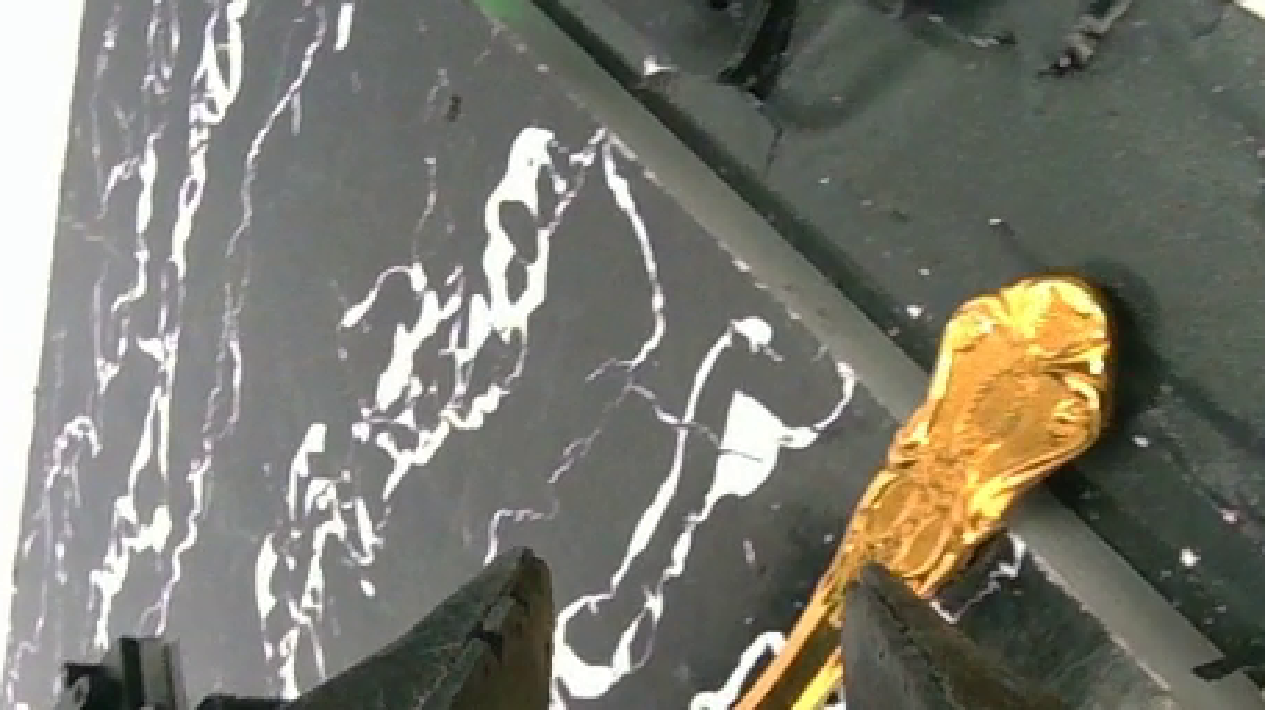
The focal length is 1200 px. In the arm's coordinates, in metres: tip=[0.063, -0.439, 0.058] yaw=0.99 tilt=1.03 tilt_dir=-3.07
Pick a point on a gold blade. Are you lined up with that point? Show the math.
Gold blade: at (1008, 420)
Going straight down, the gripper lands at: (880, 531)
Offset right in the picture: about 0.020 m
Offset up in the picture: about 0.018 m
Picture right, in the arm's axes = (cos(yaw), sin(yaw)) = (cos(0.99), sin(0.99)) = (0.549, 0.836)
Picture up, in the arm's axes = (-sin(yaw), cos(yaw)) = (-0.836, 0.549)
Move = offset right * picture right + offset up * picture up = 0.020 * (0.549, 0.836) + 0.018 * (-0.836, 0.549) = (-0.004, 0.027) m
New position = tip + move = (0.063, -0.439) + (-0.004, 0.027) = (0.059, -0.412) m
Length of the move = sqrt((-0.004)^2 + 0.027^2) = 0.027 m
Lined up (within 0.02 m)? 0.027 >= 0.02, so no
